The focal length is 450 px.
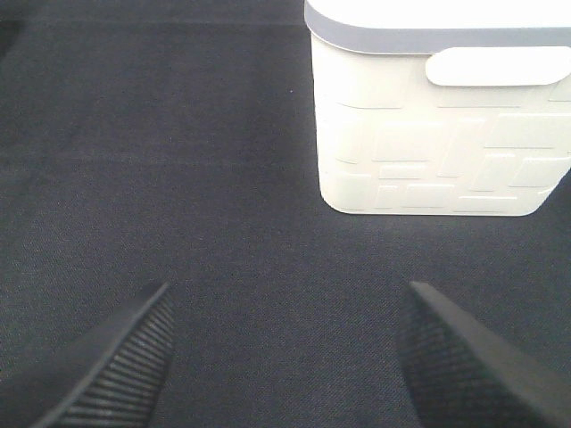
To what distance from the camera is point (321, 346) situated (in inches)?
13.92

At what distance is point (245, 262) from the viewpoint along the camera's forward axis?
404 mm

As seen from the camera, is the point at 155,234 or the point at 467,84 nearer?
the point at 467,84

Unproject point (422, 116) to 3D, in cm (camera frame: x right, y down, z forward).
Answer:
(10.0, -6.0, 32.8)

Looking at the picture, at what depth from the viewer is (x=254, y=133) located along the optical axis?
0.514 meters

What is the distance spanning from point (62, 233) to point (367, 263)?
288mm

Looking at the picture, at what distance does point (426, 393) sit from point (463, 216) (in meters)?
0.360

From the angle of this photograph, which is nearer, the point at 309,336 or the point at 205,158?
the point at 309,336

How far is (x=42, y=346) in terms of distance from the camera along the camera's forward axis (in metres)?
0.357

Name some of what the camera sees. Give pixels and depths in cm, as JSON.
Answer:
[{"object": "white bin", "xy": [437, 126], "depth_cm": 33.6}]

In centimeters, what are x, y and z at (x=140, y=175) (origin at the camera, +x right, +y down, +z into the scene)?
(-15.4, -2.5, 47.5)

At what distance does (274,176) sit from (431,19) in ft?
0.781

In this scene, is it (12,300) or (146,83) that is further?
(146,83)

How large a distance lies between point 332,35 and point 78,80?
16.60 inches

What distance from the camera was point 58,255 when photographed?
0.412m

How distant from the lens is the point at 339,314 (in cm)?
37.1

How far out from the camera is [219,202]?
0.449 meters

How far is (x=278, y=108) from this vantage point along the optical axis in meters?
0.542
